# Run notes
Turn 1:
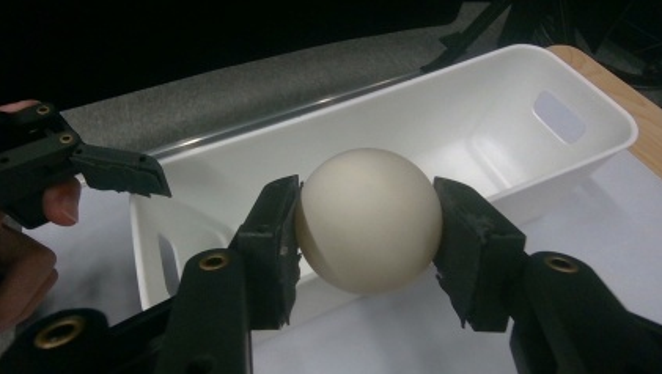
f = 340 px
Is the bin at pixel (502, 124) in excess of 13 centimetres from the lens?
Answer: Yes.
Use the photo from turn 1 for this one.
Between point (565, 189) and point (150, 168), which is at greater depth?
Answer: Point (565, 189).
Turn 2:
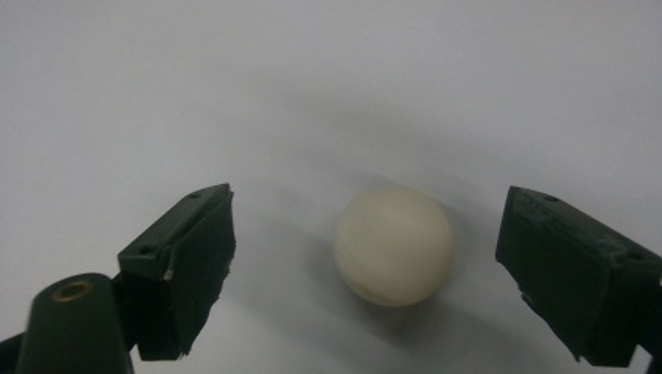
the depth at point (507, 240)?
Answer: 9.0 centimetres.
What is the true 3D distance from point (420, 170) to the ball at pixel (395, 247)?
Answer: 5.8 centimetres.
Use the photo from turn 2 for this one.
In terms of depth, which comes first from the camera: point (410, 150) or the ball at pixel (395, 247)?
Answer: The ball at pixel (395, 247).
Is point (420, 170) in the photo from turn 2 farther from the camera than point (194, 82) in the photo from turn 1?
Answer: No.
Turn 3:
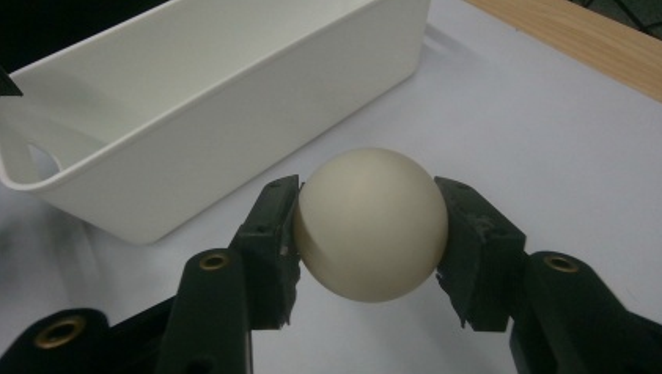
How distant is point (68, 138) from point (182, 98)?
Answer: 8.2 centimetres.
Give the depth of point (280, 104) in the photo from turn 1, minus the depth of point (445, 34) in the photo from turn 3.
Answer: 91.8 centimetres.
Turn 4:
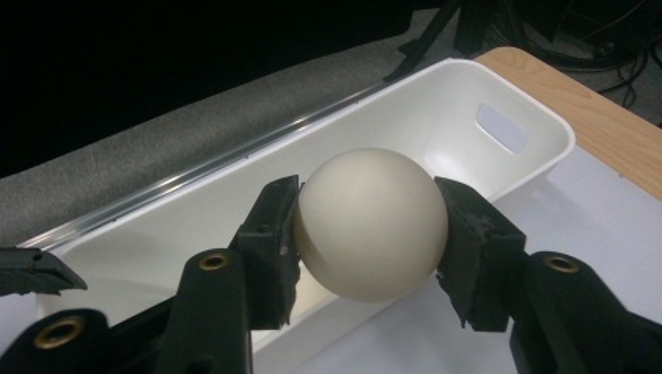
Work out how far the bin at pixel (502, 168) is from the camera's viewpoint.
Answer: 24.1 centimetres.
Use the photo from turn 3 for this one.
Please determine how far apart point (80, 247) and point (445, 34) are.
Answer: 35.2 centimetres.
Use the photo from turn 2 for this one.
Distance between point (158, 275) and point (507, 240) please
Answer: 8.3 centimetres.
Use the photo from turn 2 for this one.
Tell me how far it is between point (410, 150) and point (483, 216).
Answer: 4.2 centimetres.
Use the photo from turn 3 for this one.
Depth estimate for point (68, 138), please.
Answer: 23.1 centimetres.
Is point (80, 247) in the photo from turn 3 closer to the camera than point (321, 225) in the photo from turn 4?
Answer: No.
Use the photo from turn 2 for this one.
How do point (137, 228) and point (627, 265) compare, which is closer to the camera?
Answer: Point (627, 265).
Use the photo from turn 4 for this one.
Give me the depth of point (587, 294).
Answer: 6.0 centimetres.
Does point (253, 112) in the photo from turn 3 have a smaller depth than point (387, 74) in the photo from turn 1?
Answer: Yes.
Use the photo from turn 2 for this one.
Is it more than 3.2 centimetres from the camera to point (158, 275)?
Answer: Yes.
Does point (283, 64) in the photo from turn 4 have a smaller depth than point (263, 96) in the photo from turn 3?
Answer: No.
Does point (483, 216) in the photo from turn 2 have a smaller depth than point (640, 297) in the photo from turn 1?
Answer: Yes.
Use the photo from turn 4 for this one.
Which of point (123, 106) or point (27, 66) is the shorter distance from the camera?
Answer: Point (27, 66).
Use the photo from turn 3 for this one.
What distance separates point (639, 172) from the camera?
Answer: 22.9 centimetres.
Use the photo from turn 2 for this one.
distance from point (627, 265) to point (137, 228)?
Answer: 16.1 centimetres.
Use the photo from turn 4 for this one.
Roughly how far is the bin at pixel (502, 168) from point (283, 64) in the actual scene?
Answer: 108.8 centimetres.
